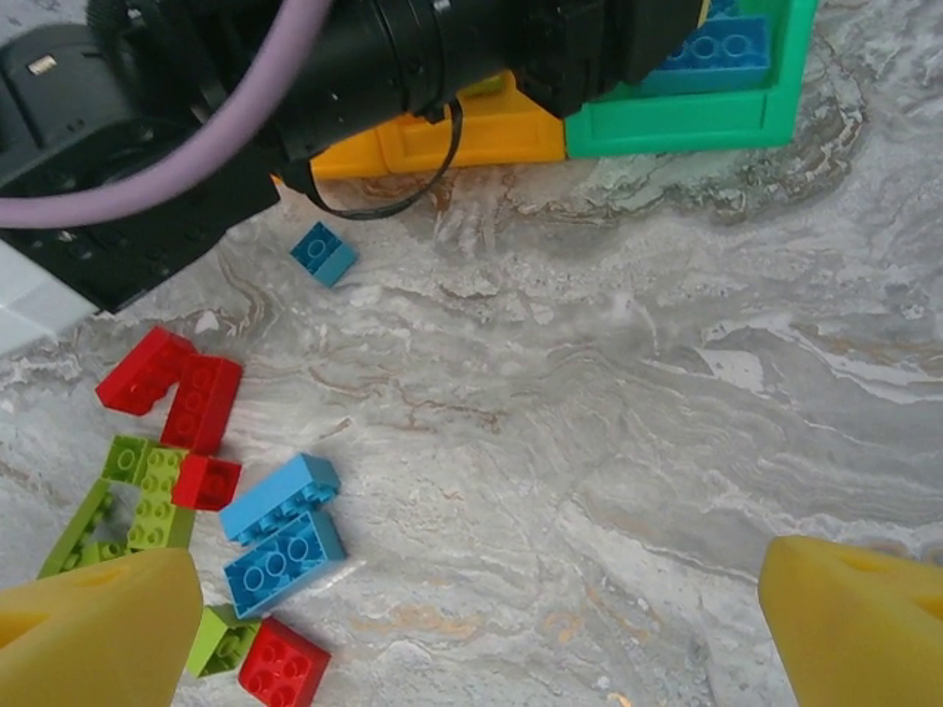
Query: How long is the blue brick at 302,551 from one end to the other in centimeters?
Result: 6.8
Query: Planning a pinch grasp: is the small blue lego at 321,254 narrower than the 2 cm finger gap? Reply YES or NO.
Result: NO
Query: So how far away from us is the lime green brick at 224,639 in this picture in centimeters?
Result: 31.6
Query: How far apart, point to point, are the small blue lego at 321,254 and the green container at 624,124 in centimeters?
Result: 20.8
